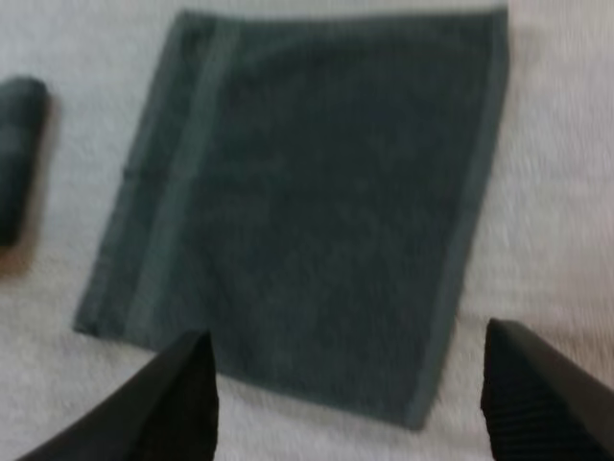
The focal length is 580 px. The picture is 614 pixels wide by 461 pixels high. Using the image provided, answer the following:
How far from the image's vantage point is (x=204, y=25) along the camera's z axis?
1.740 feet

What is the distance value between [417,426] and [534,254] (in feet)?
0.444

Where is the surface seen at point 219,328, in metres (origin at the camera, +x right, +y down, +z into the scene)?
(-0.073, 0.069, 0.450)

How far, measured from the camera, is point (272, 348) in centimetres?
43.2

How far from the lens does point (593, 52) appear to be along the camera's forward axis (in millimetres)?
395

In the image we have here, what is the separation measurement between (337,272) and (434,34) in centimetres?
19.4

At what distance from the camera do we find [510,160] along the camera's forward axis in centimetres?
40.1

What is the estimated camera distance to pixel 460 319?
15.27 inches

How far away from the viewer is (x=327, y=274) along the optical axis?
431 millimetres

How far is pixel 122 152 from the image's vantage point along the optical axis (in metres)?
0.527

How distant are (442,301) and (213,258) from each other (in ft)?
0.606

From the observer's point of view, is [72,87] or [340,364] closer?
[340,364]

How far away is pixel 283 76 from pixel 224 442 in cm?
29.0

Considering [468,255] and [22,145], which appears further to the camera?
[22,145]

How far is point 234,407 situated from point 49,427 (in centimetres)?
16.6

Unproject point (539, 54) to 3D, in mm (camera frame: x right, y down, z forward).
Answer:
(157, -129, 411)

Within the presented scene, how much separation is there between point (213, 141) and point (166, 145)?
46 millimetres

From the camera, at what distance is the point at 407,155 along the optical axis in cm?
43.0

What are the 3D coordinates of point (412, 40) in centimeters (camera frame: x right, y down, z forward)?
(7.5, -15.2, 45.0)

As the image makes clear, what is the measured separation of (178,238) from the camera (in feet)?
1.592
